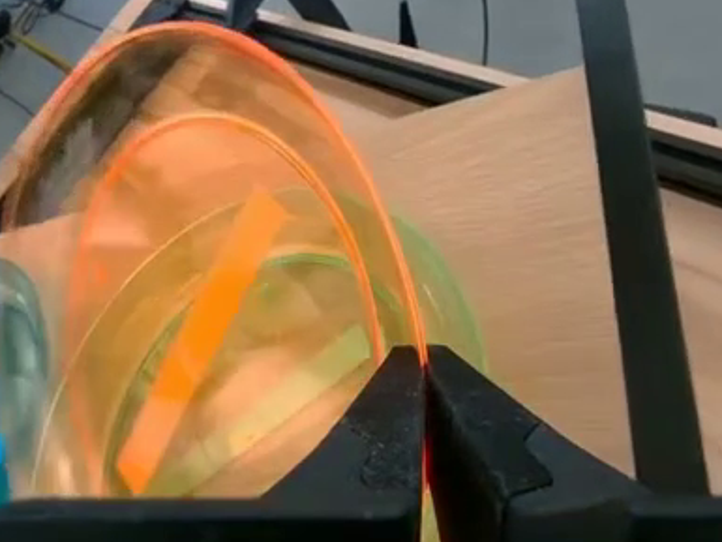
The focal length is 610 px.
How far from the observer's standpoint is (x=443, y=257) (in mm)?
189

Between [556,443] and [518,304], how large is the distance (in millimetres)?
104

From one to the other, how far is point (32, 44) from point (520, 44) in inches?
93.58

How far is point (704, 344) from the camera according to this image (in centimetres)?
27.2

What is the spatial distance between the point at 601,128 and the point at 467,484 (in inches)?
4.45

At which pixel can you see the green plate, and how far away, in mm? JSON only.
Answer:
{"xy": [452, 308], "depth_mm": 174}

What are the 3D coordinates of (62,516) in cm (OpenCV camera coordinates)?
(-1.7, 1.4, 3.4)

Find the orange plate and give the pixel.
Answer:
(205, 280)

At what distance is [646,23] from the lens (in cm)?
156.2

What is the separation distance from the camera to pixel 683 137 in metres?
0.300

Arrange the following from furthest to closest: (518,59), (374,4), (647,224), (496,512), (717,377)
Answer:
(374,4), (518,59), (717,377), (647,224), (496,512)

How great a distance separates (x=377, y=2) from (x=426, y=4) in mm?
194

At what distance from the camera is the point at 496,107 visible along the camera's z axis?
20.5 cm

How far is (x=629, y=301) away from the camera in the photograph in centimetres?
13.4

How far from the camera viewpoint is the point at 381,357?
0.142 metres

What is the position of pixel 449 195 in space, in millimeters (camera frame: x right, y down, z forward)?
(29, -25, 199)

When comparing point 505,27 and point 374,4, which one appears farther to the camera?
point 374,4

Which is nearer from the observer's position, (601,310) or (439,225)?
(601,310)

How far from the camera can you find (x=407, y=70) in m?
0.414
